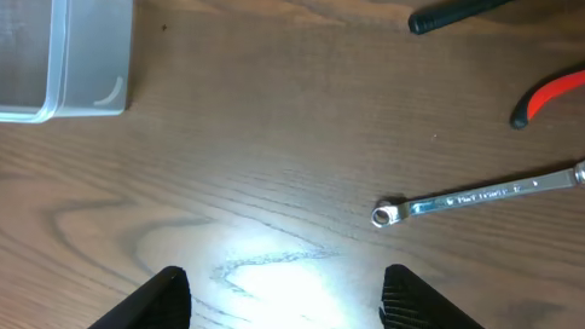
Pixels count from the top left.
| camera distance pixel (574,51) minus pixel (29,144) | -11.7 centimeters. |
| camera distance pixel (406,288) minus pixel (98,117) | -28.8 centimeters. |
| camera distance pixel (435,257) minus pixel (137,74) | -5.2 centimeters. |
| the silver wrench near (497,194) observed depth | 28.7 centimeters. |
